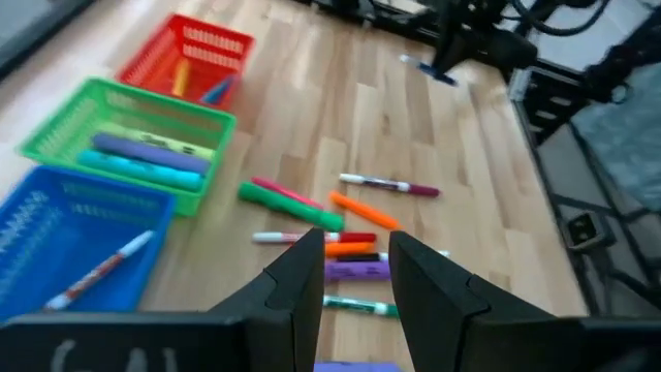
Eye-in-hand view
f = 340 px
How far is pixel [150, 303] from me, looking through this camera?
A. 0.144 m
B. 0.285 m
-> B. 0.285 m
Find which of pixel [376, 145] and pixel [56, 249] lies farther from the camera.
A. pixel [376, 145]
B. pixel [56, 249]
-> A. pixel [376, 145]
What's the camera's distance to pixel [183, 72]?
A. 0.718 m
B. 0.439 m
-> B. 0.439 m
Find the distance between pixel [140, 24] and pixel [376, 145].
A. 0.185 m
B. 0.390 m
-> B. 0.390 m
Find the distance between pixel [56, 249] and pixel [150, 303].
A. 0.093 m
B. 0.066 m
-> A. 0.093 m
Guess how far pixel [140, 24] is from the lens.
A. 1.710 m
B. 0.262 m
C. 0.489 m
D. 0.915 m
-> C. 0.489 m
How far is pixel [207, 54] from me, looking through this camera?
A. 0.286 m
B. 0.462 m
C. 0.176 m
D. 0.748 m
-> B. 0.462 m
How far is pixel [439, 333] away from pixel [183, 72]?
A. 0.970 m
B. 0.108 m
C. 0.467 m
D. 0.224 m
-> C. 0.467 m
